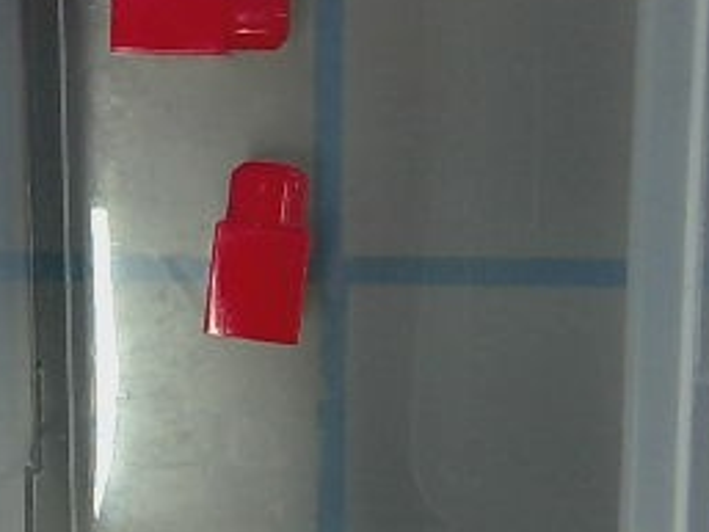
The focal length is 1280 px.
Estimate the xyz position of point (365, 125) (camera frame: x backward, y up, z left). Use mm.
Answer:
(-443, 49, -4)

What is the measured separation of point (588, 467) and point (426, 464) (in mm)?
55

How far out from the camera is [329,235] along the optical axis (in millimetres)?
447

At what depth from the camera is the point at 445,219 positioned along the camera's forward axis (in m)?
0.45

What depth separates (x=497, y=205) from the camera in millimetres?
449

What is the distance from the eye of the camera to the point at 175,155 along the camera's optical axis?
1.447 ft

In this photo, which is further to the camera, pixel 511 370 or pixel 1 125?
pixel 511 370

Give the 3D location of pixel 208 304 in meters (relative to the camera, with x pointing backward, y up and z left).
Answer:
(-0.409, -0.012, 0.047)

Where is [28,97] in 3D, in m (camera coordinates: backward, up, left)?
(-0.437, 0.059, 0.114)

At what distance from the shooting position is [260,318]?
40.9 centimetres

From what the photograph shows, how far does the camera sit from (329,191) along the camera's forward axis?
1.461ft

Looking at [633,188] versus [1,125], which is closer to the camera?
[1,125]

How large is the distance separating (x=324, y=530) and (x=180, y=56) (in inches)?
6.84

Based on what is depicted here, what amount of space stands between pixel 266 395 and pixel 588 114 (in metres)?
0.15

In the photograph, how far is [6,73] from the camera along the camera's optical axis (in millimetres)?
422

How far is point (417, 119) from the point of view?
0.44 meters

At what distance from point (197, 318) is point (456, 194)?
100 millimetres

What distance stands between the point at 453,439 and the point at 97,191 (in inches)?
5.95

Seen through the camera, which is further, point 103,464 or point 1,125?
point 103,464

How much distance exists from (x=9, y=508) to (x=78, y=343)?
61 millimetres

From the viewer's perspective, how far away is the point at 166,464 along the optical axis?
454mm
